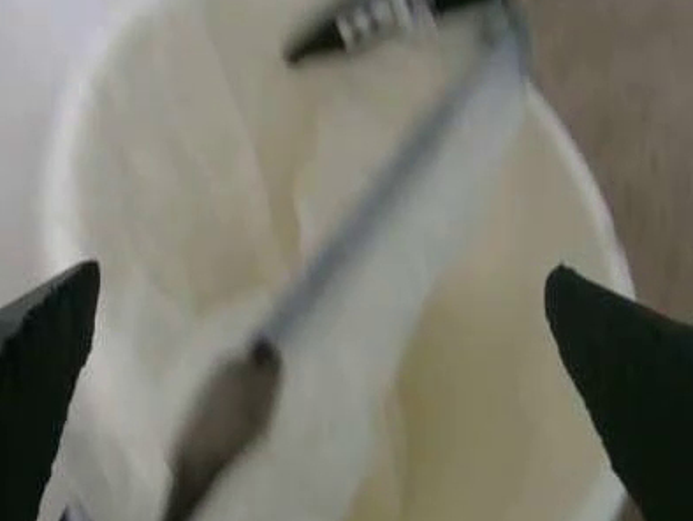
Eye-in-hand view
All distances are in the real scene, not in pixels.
**Question:** Work out how far point (660, 366) is from point (0, 64).
**Answer:** Roughly 46.8 cm

**Question:** Please tell me the depth of point (625, 403) as seen from the camera.
**Answer:** Roughly 10.7 cm

**Question:** Point (0, 64) or point (660, 366): which one is nearer the camera?
**Answer:** Point (660, 366)

**Question:** How much farther off is point (261, 268) than point (21, 382)?
**Answer:** Roughly 27.4 cm

**Question:** I need the actual distance from point (625, 403) to point (21, 382), not the on-screen one.
**Answer:** Roughly 10.4 cm

**Question:** Distance between point (651, 29) and point (261, 268) please
**Answer:** Roughly 66.4 cm

**Question:** Where along the depth axis is point (651, 29), counting from the camera?
**Answer:** Roughly 80.2 cm

